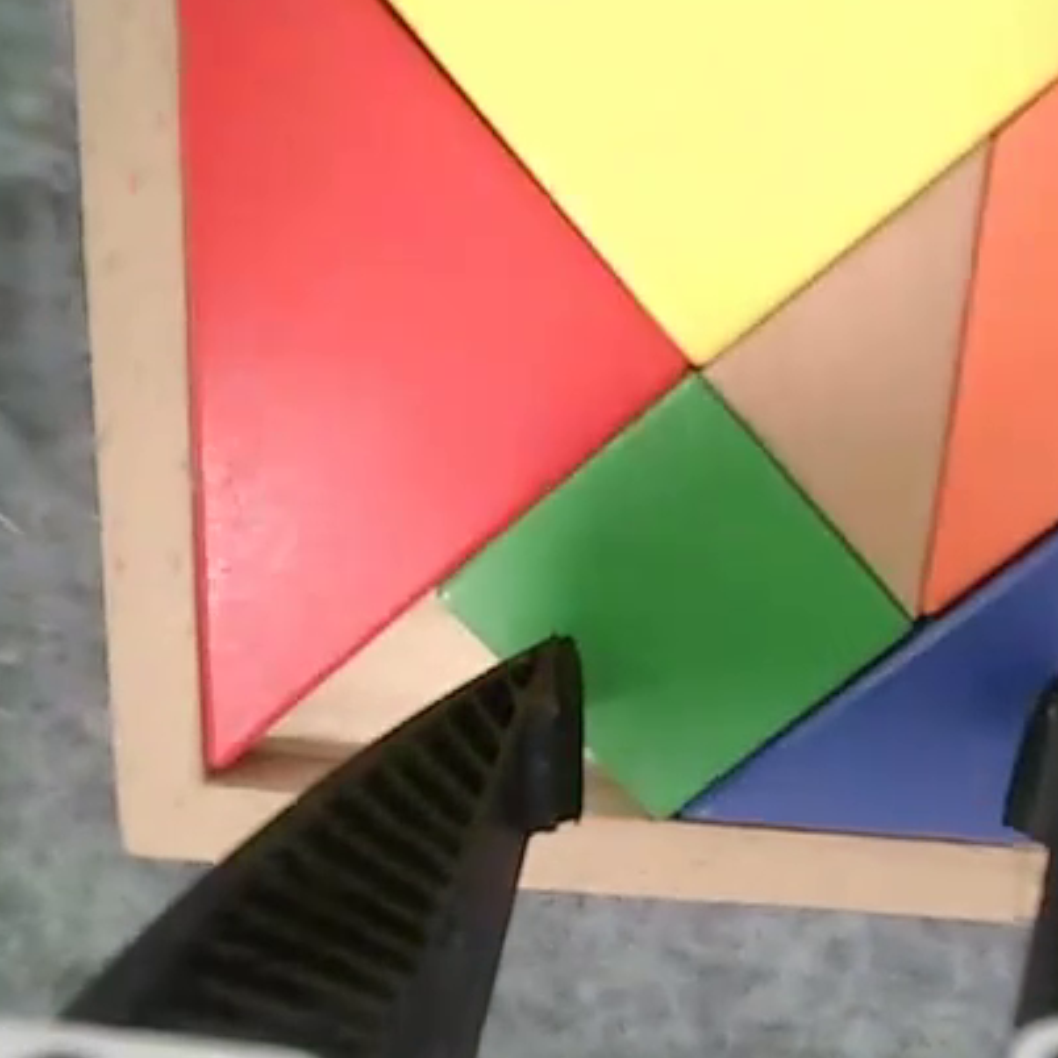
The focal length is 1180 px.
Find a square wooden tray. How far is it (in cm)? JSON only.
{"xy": [119, 385], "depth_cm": 11.9}
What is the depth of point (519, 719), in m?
0.108
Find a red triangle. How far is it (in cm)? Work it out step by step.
Location: (375, 335)
Opposite edges: (189, 312), (626, 294)
Size in pixels = sqrt((626 - 189)^2 + (312 - 294)^2) = 437 px
Physical size ≈ 4.3 cm
Depth = focal length * physical size / size in pixels = 1180 * 4.3 / 437 = 11.6 cm
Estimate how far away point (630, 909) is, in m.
0.145
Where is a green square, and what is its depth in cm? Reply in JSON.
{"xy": [688, 593], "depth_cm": 12.3}
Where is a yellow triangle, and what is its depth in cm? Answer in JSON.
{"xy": [767, 43], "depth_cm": 10.9}
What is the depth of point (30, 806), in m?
0.142
